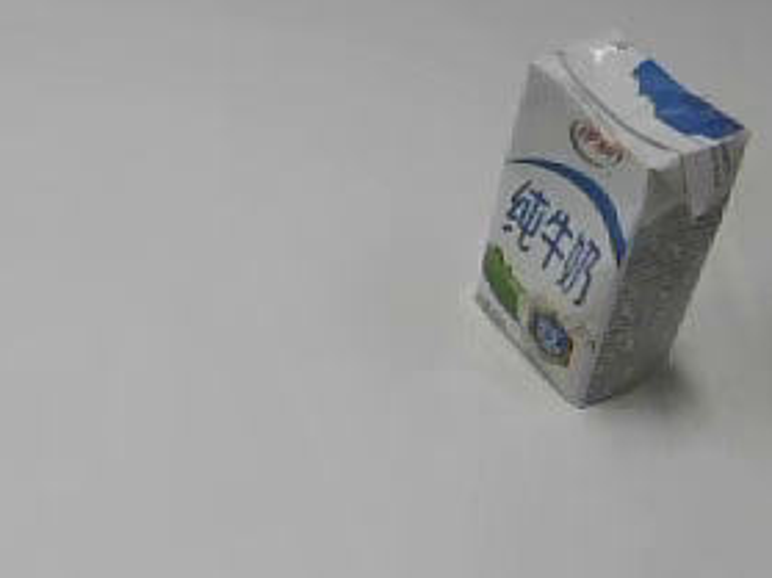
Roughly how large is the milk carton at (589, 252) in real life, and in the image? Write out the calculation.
Actual size ~ 11.3 cm
Edge pixels: (548, 376), (653, 61)
Size in pixels = sqrt((653 - 548)**2 + (376 - 61)**2) = 332 px
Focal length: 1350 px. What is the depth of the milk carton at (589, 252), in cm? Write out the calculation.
Distance = focal length * actual size / size in pixels = 1350 * 11.3 / 332 = 45.9 cm
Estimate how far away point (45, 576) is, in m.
0.425
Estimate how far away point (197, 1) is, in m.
0.683
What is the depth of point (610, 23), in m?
0.673
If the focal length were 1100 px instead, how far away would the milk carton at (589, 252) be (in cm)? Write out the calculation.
Distance = focal length * actual size / size in pixels = 1100 * 11.3 / 332 = 37.4 cm
